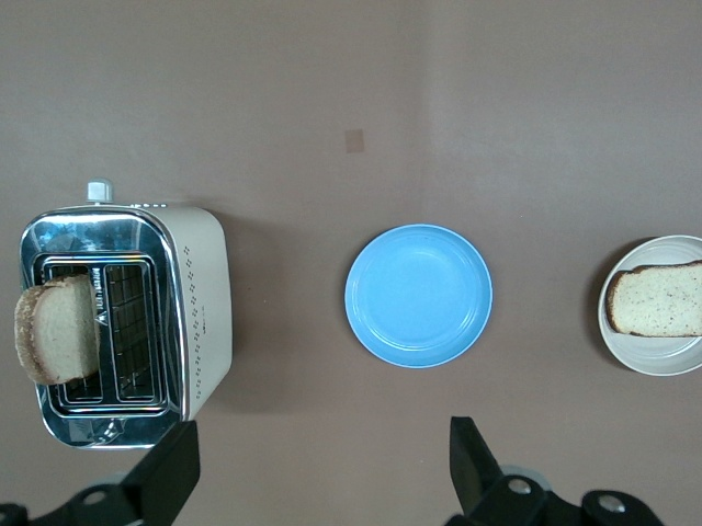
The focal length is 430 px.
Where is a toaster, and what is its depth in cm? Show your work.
Location: (155, 262)
Opposite edges: (119, 205), (139, 446)
Apparent size = sqrt((139 - 119)^2 + (446 - 205)^2) = 242 px
True size: about 24.6 cm
Depth = focal length * true size / apparent size = 430 * 24.6 / 242 = 43.7 cm
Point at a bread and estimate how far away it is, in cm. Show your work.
Location: (55, 312)
Opposite edges: (52, 279), (60, 383)
Apparent size = sqrt((60 - 52)^2 + (383 - 279)^2) = 104 px
True size: about 9.8 cm
Depth = focal length * true size / apparent size = 430 * 9.8 / 104 = 40.5 cm
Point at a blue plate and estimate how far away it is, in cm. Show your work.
Location: (418, 298)
Opposite edges: (346, 296), (491, 296)
Apparent size = 491 - 346 = 145 px
True size: about 19.8 cm
Depth = focal length * true size / apparent size = 430 * 19.8 / 145 = 58.7 cm
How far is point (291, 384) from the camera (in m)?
0.613
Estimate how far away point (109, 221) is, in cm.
39.6
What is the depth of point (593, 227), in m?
0.583
